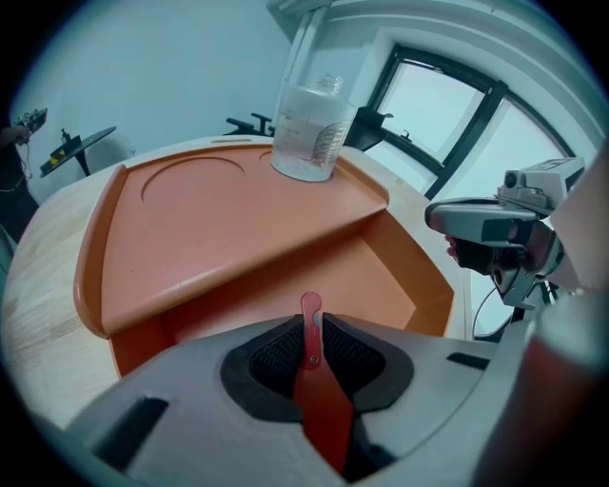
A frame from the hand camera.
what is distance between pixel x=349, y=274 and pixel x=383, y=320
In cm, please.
6.1 centimetres
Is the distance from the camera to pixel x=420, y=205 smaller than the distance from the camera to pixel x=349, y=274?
No
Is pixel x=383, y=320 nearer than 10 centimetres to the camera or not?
No
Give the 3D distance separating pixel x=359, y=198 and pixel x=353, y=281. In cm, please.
8.6 centimetres
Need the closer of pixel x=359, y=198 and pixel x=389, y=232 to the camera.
Pixel x=359, y=198
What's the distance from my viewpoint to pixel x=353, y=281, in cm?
14.6 centimetres
